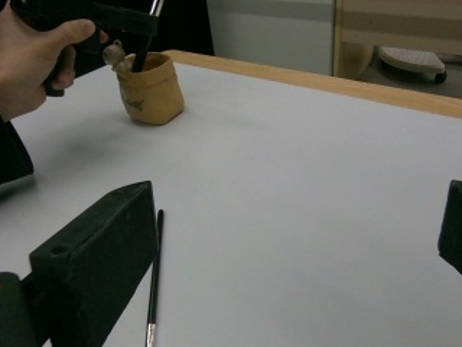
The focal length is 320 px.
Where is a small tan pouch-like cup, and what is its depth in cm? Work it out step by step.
Position in the image: (152, 96)
Opposite edges: (121, 98), (177, 82)
Size in the image = √((177 - 121)² + (98 - 82)²) = 58 px
Physical size ≈ 7.7 cm
Distance = focal length · physical size / size in the image = 320 · 7.7 / 58 = 42.5 cm
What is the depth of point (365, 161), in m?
0.34
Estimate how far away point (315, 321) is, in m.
0.21
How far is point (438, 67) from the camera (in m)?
1.69
